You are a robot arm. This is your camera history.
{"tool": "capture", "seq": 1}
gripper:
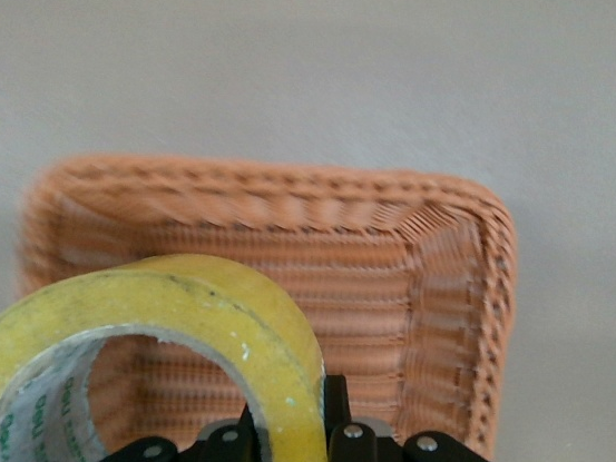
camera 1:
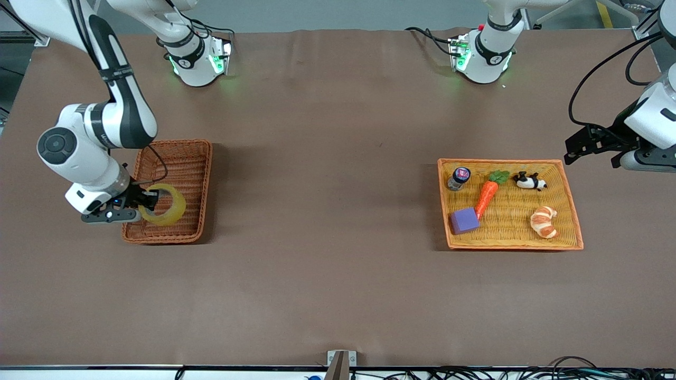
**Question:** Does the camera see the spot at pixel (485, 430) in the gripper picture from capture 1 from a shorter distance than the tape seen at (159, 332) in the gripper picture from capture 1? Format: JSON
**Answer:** {"answer": false}

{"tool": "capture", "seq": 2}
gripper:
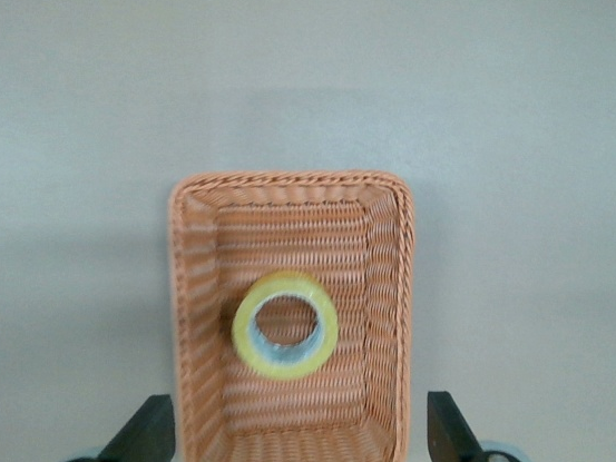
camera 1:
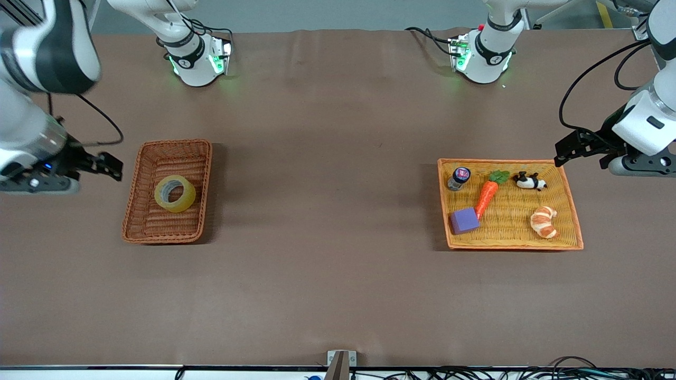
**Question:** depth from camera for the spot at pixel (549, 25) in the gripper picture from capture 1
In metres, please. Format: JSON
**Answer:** {"answer_m": 0.260}

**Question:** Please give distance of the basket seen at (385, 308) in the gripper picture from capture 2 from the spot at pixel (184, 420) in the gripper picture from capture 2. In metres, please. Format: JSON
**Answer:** {"answer_m": 0.242}

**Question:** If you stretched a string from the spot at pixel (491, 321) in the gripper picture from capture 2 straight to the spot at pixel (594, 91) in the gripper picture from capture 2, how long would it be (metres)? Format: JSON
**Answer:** {"answer_m": 0.291}

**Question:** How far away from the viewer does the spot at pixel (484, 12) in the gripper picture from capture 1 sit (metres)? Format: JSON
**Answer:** {"answer_m": 0.259}

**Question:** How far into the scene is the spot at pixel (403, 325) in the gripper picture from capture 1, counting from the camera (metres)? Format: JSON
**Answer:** {"answer_m": 0.262}

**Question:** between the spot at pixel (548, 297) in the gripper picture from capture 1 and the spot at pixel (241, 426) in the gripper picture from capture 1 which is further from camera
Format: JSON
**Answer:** {"answer": "spot at pixel (548, 297) in the gripper picture from capture 1"}

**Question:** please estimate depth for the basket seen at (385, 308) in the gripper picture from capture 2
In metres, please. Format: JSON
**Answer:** {"answer_m": 0.465}

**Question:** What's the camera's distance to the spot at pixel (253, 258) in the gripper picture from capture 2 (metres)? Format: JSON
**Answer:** {"answer_m": 0.487}

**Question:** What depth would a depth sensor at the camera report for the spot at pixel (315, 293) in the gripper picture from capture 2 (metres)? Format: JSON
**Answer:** {"answer_m": 0.465}

